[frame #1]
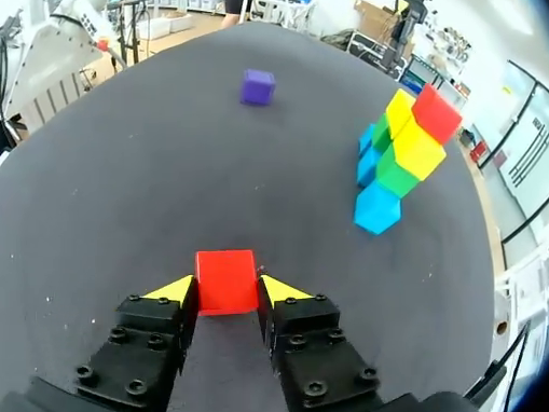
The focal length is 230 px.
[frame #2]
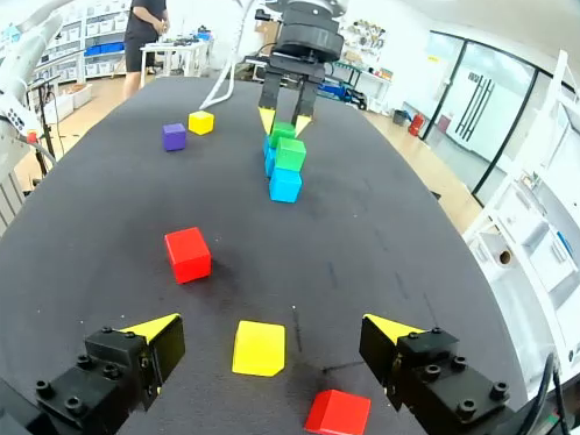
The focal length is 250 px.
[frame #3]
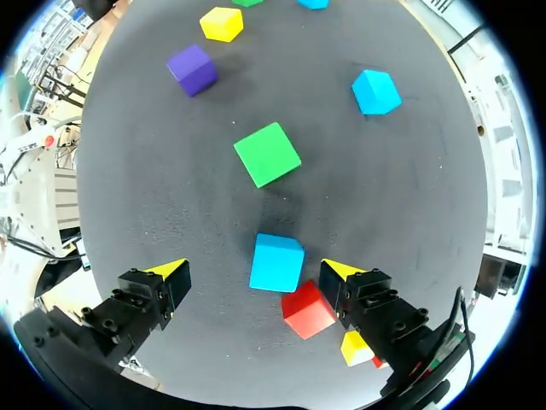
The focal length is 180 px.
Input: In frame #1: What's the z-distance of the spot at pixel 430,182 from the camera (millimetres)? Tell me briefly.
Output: The depth of the spot at pixel 430,182 is 264 millimeters.
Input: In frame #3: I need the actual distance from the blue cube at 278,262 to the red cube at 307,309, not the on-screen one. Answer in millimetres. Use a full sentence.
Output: As the crow flies, the blue cube at 278,262 to the red cube at 307,309 is 42 millimeters.
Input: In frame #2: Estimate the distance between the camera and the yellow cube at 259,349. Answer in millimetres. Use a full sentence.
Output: Measured from the camera, the yellow cube at 259,349 is 134 millimeters away.
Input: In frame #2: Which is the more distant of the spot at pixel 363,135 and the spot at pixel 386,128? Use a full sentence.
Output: Ranking the spot at pixel 363,135 and the spot at pixel 386,128 by depth, the farther comes out as the spot at pixel 386,128.
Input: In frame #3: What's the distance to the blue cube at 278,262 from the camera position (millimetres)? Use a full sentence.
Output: The distance from the camera to the blue cube at 278,262 is 99 millimeters.
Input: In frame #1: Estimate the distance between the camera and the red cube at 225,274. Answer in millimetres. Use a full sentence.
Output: The scene depth at the red cube at 225,274 is 102 millimeters.
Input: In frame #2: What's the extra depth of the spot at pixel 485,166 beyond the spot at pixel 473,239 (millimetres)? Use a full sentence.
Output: Compared with the spot at pixel 473,239, the spot at pixel 485,166 is farther from the lens by 1447 millimeters.
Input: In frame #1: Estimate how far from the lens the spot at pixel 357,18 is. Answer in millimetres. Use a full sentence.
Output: The scene depth at the spot at pixel 357,18 is 2542 millimeters.
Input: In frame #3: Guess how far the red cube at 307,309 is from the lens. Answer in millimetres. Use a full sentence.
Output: From the look of it, the red cube at 307,309 is 100 millimeters from the camera.
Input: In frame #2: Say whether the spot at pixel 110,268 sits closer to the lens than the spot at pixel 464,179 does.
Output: yep
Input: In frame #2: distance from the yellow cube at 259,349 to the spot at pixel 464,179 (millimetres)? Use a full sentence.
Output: The distance from the yellow cube at 259,349 to the spot at pixel 464,179 is 4017 millimeters.
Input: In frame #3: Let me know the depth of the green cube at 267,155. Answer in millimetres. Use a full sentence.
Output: Measured from the camera, the green cube at 267,155 is 100 millimeters away.
